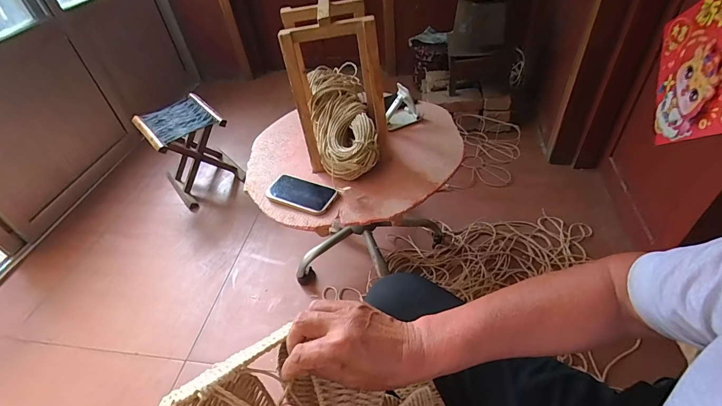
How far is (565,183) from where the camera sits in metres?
1.331

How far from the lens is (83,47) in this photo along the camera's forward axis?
57.66 inches

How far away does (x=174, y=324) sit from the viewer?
105.2 centimetres

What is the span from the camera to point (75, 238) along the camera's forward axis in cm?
134.4

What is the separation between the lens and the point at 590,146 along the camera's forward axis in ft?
4.339

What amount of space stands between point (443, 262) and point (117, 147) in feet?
4.915

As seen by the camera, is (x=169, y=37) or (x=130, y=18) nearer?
(x=130, y=18)

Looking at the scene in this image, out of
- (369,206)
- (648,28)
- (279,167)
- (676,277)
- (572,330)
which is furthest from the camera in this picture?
(648,28)

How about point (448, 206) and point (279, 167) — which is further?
point (448, 206)

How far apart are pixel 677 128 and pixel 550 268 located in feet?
1.570

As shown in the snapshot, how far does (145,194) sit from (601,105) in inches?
68.38

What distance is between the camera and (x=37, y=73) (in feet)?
4.348

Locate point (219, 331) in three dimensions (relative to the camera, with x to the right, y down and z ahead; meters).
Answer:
(-0.403, 0.368, 1.039)

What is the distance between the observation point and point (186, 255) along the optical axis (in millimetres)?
1237

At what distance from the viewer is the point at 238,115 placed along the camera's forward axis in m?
1.933

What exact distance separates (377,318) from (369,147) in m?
0.485

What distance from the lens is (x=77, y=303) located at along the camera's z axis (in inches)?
44.03

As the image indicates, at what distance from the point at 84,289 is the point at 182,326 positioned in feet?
1.274

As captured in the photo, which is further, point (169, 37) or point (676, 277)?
point (169, 37)

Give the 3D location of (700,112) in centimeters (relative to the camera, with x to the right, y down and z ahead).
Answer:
(77.3, -20.7, 83.0)

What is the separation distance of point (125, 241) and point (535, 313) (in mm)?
1377

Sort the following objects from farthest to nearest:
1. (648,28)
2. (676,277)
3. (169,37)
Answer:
1. (169,37)
2. (648,28)
3. (676,277)

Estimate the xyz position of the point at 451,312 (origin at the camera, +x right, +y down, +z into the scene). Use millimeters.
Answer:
(101, 122, 406)
